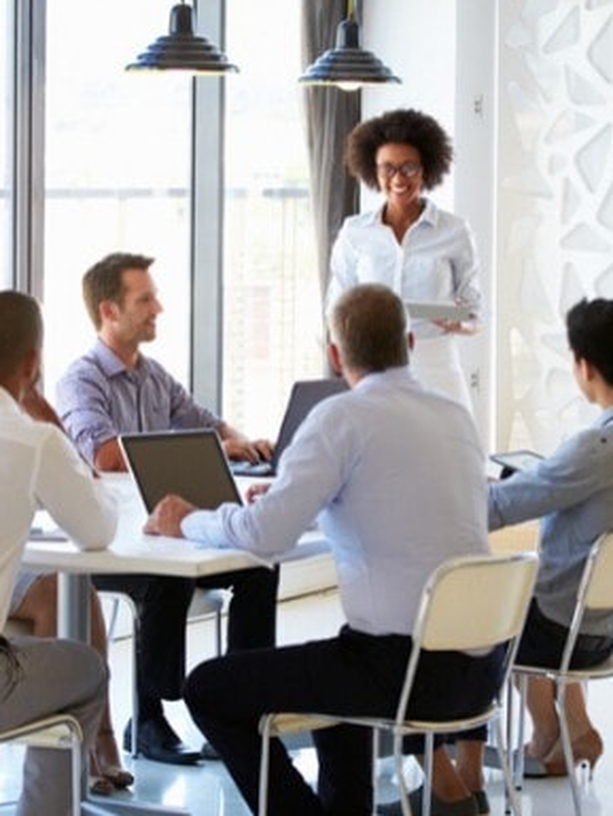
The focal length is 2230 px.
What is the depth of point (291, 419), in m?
5.840
